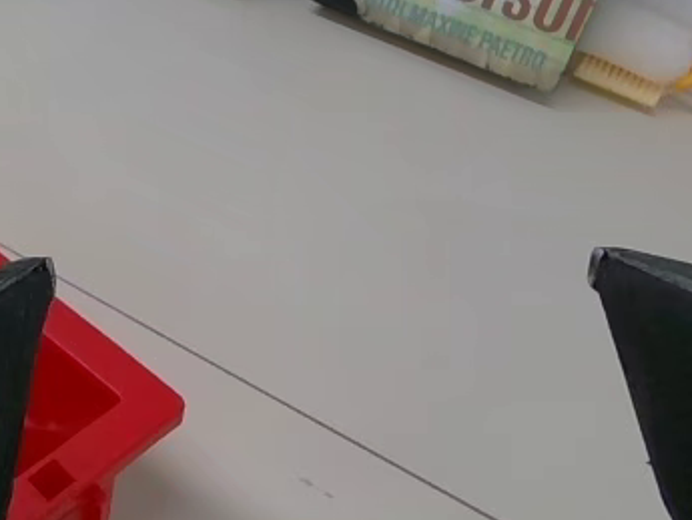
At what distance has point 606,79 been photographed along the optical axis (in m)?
0.514

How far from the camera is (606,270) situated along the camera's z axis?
0.107 meters

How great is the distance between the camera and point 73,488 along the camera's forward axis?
0.526 feet

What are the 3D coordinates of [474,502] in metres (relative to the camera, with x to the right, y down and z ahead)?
(0.040, 0.078, 0.266)

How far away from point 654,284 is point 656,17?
0.488 meters

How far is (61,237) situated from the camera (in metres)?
0.305

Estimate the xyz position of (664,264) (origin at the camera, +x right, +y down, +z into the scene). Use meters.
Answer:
(0.037, 0.000, 0.099)

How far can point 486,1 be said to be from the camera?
0.491 metres

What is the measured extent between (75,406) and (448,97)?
13.26 inches

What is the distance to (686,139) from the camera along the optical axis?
1.652 ft

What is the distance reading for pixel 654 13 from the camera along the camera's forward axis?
0.531 metres

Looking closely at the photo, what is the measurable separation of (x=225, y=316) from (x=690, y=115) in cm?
36.9

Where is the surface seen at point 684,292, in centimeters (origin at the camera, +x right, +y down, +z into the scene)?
(3.6, 0.3, 8.9)

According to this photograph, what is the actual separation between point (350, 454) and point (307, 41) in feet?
0.987

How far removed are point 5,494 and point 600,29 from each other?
0.502 meters

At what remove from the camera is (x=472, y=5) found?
49.3 cm

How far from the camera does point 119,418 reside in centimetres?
17.6
